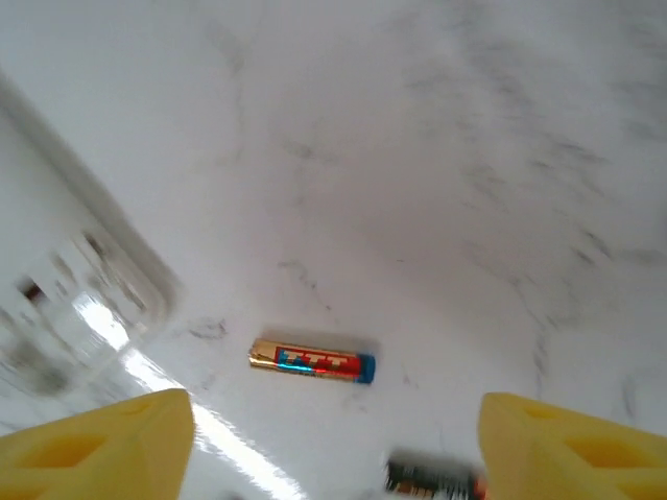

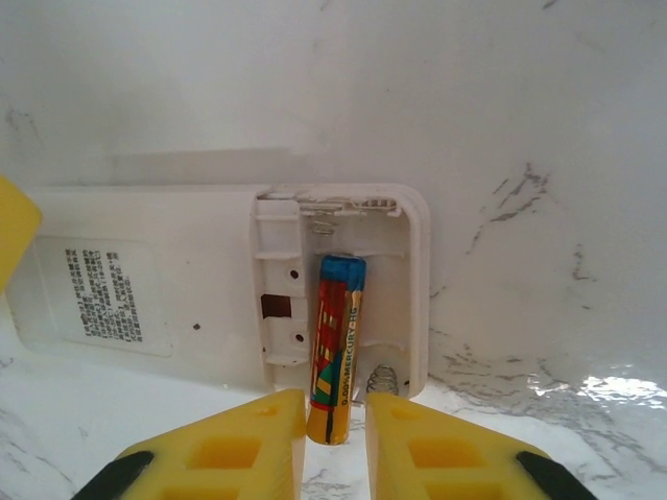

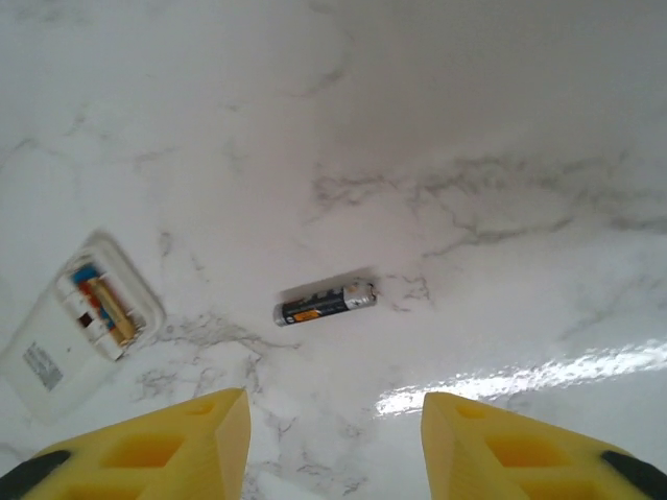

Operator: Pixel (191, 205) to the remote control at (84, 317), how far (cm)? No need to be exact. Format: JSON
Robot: {"result_cm": 8}
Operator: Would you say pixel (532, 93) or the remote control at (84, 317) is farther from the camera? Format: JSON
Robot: {"result": "remote control at (84, 317)"}
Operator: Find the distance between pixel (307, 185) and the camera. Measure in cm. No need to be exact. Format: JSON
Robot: {"result_cm": 16}
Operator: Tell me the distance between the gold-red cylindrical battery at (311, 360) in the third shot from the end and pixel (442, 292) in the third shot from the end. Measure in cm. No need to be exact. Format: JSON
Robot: {"result_cm": 5}
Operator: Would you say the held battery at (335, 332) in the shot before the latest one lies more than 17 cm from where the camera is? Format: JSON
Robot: {"result": false}
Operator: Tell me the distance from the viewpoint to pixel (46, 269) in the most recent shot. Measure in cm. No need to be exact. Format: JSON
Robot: {"result_cm": 23}
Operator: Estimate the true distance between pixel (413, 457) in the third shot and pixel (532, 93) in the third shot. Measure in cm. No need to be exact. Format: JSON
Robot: {"result_cm": 14}
